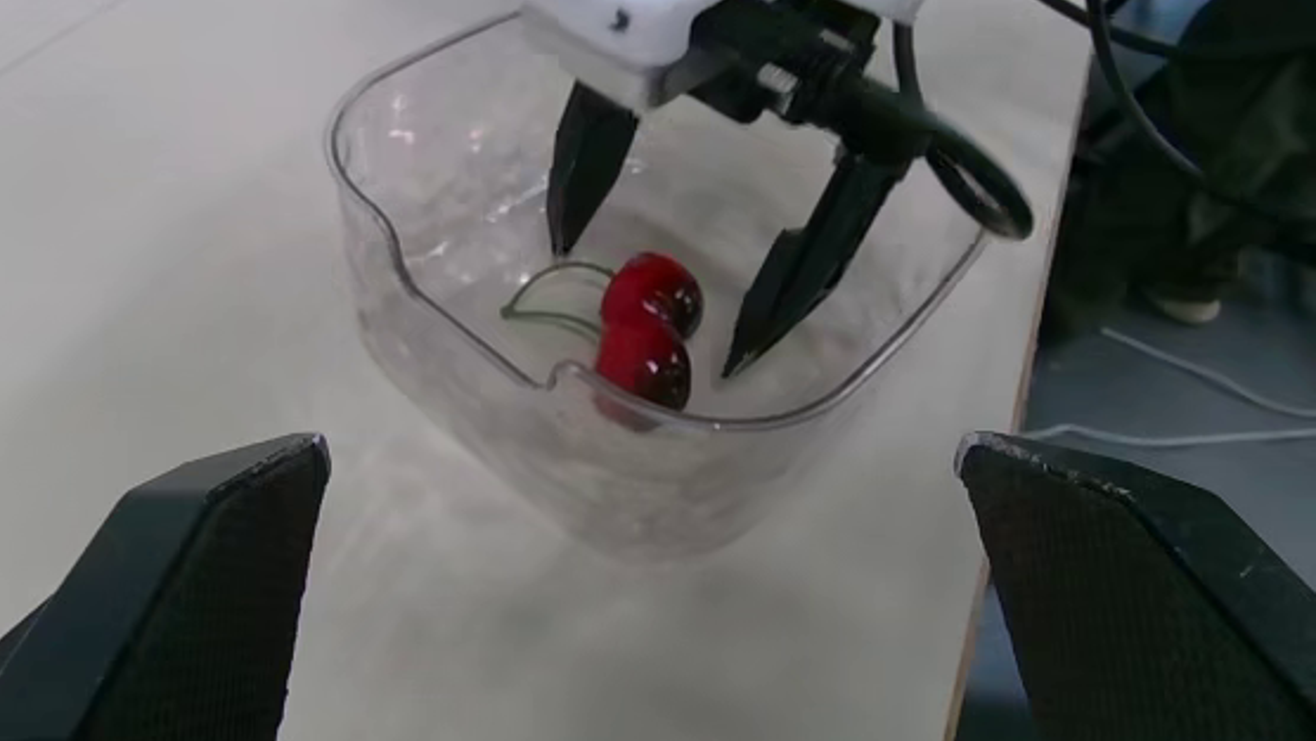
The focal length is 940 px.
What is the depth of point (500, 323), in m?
0.30
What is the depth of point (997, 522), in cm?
9.5
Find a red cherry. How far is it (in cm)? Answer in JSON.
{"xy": [656, 287], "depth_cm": 28.9}
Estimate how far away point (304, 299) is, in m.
0.29
